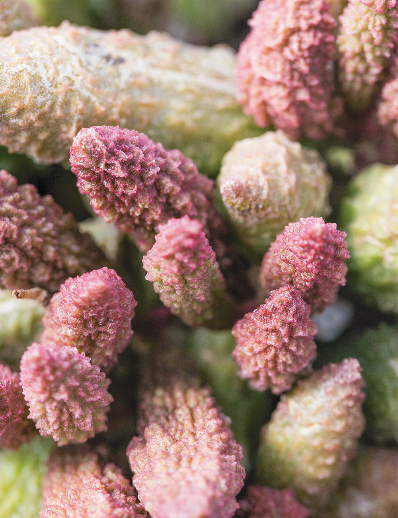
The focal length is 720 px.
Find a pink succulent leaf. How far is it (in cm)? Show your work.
Position in the image: (137, 181)
Endpoints: (71, 148), (207, 215)
Size in pixels = √((207 - 71)² + (215 - 148)²) = 152 px
Real size ≈ 1.7 cm
Depth = focal length · real size / size in pixels = 720 · 1.7 / 152 = 8.1 cm
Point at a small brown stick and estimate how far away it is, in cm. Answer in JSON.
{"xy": [32, 295], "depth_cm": 8.2}
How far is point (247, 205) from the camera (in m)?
0.084
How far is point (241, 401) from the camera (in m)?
0.097
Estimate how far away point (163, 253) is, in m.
0.071
